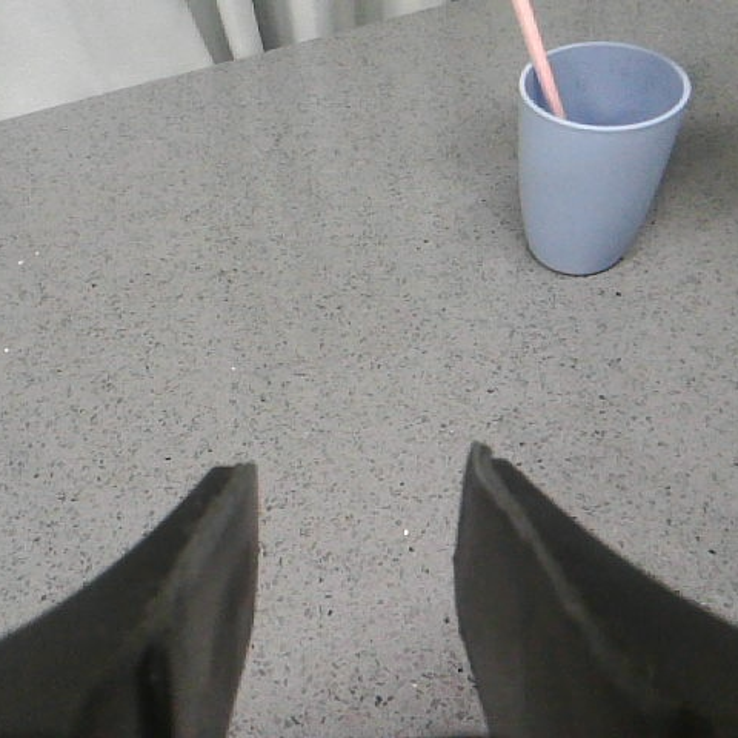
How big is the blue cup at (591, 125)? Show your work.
Real span ≈ 11.8 cm
Edges: (545, 265), (619, 44)
Span in pixels = √((619 - 545)² + (265 - 44)²) = 233 px
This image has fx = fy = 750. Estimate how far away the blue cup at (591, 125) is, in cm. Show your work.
Distance = focal length · real span / span in pixels = 750 · 11.8 / 233 = 38.0 cm
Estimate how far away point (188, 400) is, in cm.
39.6
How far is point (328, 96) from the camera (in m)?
0.577
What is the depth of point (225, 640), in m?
0.096
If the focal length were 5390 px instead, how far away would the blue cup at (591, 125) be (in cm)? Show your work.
Distance = focal length · real span / span in pixels = 5390 · 11.8 / 233 = 273.0 cm
